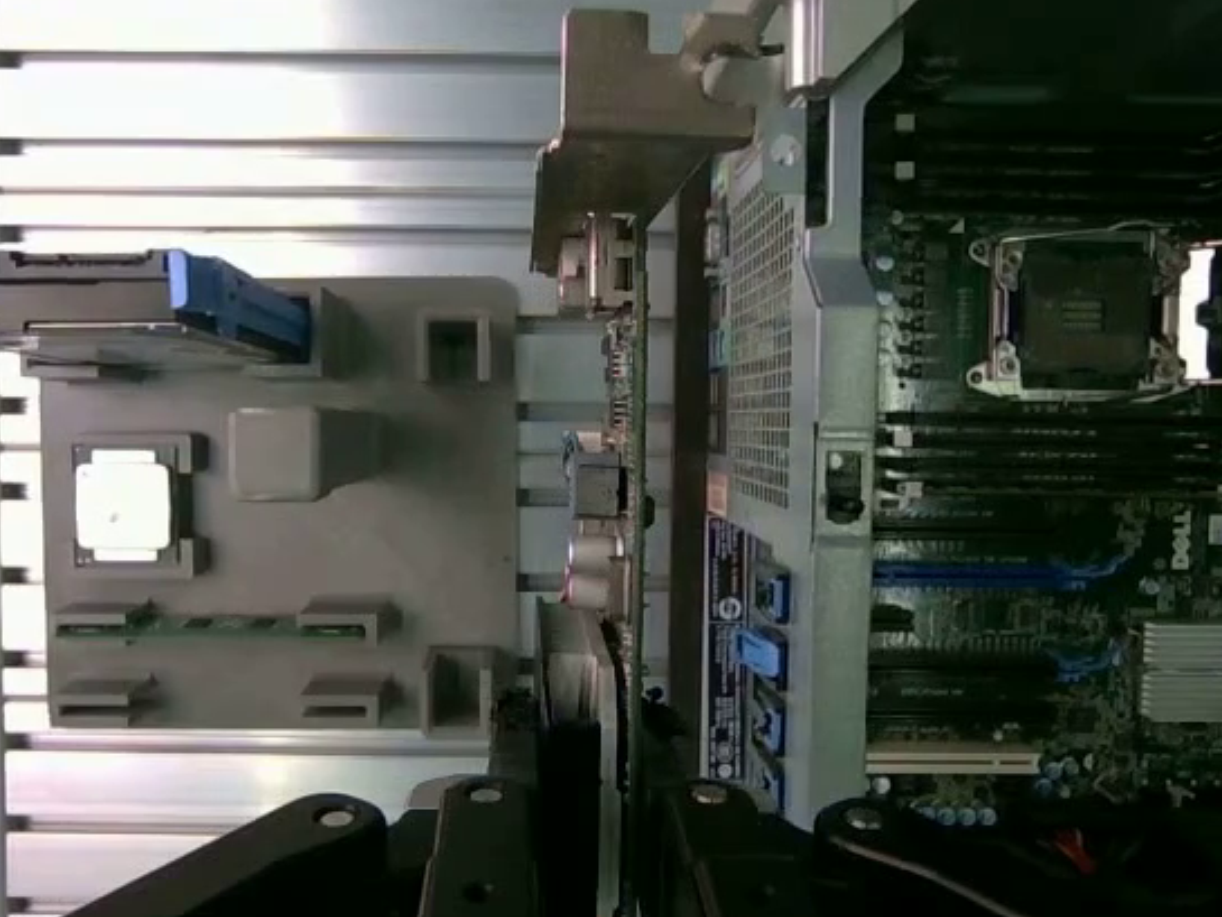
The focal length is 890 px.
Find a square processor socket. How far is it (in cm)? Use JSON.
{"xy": [1084, 301], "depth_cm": 38.6}
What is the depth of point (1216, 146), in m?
0.379
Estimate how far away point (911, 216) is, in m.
0.386
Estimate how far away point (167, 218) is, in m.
0.408
